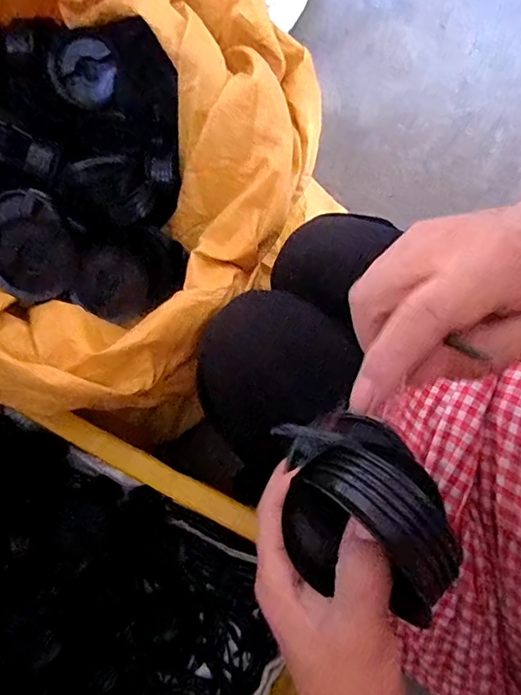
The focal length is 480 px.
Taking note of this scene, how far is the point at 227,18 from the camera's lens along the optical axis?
513mm

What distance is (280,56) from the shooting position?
20.14 inches

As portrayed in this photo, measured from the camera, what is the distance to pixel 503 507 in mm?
328

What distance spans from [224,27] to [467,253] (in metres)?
0.47

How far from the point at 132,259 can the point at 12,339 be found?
138 millimetres

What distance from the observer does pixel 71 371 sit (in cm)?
38.8

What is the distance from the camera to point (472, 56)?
0.99 meters

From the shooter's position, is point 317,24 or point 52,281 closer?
point 52,281

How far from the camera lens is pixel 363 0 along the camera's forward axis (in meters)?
1.00

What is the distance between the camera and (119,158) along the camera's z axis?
1.634ft

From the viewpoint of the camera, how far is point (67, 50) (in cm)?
53.1

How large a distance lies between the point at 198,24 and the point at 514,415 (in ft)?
1.49

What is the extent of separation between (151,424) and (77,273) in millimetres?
234

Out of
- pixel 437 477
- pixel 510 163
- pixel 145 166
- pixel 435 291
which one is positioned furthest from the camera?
pixel 510 163

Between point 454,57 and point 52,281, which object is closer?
point 52,281

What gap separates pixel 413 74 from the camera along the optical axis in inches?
38.72

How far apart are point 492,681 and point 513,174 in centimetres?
87.4

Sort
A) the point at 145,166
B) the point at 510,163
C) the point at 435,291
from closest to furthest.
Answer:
the point at 435,291, the point at 145,166, the point at 510,163

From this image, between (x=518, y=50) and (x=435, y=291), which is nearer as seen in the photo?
(x=435, y=291)

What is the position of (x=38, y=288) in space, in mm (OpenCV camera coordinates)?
(-213, -57, 462)

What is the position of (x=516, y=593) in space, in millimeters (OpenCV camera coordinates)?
(168, 162, 316)

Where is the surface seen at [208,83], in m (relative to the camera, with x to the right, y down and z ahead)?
(-0.051, -0.256, 0.467)

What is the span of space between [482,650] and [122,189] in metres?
0.50
